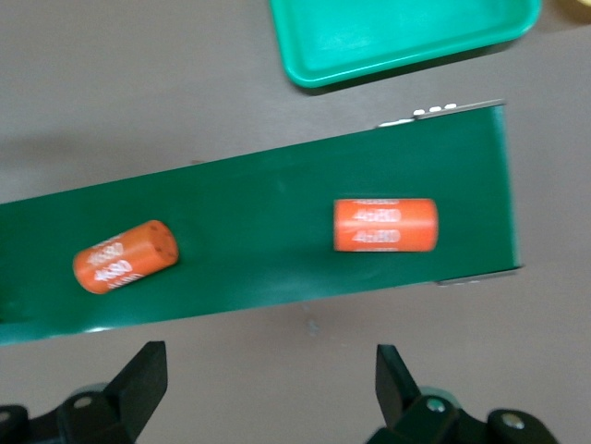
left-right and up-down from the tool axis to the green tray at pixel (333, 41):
Right by 51 mm and up by 227 mm
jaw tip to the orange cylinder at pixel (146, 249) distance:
208 mm
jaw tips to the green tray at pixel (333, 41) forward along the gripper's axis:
242 mm
